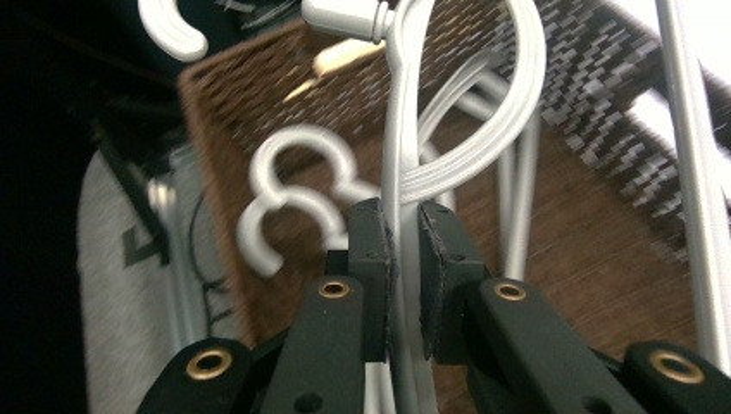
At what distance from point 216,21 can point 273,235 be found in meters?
1.015

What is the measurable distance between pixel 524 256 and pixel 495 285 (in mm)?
217

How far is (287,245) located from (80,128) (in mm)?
989

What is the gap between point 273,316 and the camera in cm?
20.6

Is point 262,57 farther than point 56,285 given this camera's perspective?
No

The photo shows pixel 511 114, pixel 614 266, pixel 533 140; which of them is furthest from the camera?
pixel 533 140

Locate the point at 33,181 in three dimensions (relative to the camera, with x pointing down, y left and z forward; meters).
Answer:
(-0.057, 0.777, 0.870)

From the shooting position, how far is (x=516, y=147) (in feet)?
1.004

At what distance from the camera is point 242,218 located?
22.7cm

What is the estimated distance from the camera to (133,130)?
1079 millimetres

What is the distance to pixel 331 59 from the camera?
29.4 centimetres

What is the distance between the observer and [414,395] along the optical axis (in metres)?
0.082

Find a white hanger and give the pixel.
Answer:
(397, 156)

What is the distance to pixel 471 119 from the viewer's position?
1.069ft

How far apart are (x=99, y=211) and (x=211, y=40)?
626mm

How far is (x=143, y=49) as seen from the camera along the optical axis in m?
1.015

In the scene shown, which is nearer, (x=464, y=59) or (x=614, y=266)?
(x=614, y=266)

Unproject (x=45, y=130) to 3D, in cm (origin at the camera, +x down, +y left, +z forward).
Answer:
(-18.5, 77.5, 90.1)
